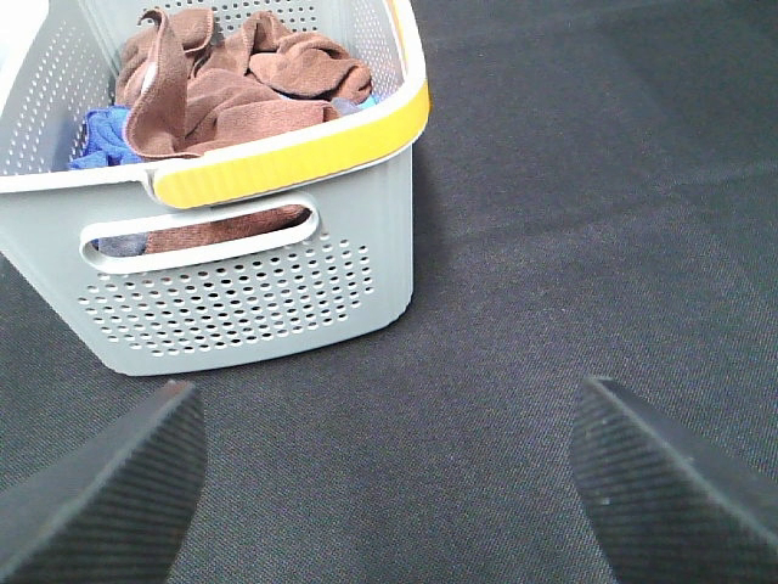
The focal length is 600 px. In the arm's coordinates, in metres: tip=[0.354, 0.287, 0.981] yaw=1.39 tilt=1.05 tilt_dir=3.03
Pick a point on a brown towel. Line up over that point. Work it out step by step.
Brown towel: at (213, 102)
Spot straight below the gripper: below the picture
Offset right in the picture ≈ -0.156 m
Offset up in the picture ≈ 0.355 m
Picture right, in the arm's axes = (cos(yaw), sin(yaw)) = (cos(1.39), sin(1.39)) = (0.180, 0.984)
Picture up, in the arm's axes = (-sin(yaw), cos(yaw)) = (-0.984, 0.180)
Move = offset right × picture right + offset up × picture up = -0.156 × (0.180, 0.984) + 0.355 × (-0.984, 0.180) = (-0.377, -0.090) m
New position = tip + move = (0.354, 0.287) + (-0.377, -0.090) = (-0.023, 0.197) m
Length of the move = √((-0.377)² + (-0.090)²) = 0.388 m
Lined up already (within 0.02 m)? 0.388 ≥ 0.02, so no
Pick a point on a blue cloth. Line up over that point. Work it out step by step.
Blue cloth: at (103, 135)
Spot straight below the gripper: below the picture
Offset right in the picture ≈ -0.244 m
Offset up in the picture ≈ 0.335 m
Picture right, in the arm's axes = (cos(yaw), sin(yaw)) = (cos(1.39), sin(1.39)) = (0.180, 0.984)
Picture up, in the arm's axes = (-sin(yaw), cos(yaw)) = (-0.984, 0.180)
Move = offset right × picture right + offset up × picture up = -0.244 × (0.180, 0.984) + 0.335 × (-0.984, 0.180) = (-0.374, -0.180) m
New position = tip + move = (0.354, 0.287) + (-0.374, -0.180) = (-0.020, 0.107) m
Length of the move = √((-0.374)² + (-0.180)²) = 0.415 m
Lined up already (within 0.02 m)? 0.415 ≥ 0.02, so no
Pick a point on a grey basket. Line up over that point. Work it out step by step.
Grey basket: at (257, 293)
Spot straight below the gripper: below the picture
Offset right in the picture ≈ -0.096 m
Offset up in the picture ≈ 0.165 m
Picture right, in the arm's axes = (cos(yaw), sin(yaw)) = (cos(1.39), sin(1.39)) = (0.180, 0.984)
Picture up, in the arm's axes = (-sin(yaw), cos(yaw)) = (-0.984, 0.180)
Move = offset right × picture right + offset up × picture up = -0.096 × (0.180, 0.984) + 0.165 × (-0.984, 0.180) = (-0.180, -0.065) m
New position = tip + move = (0.354, 0.287) + (-0.180, -0.065) = (0.174, 0.222) m
Length of the move = √((-0.180)² + (-0.065)²) = 0.191 m
Lined up already (within 0.02 m)? 0.191 ≥ 0.02, so no
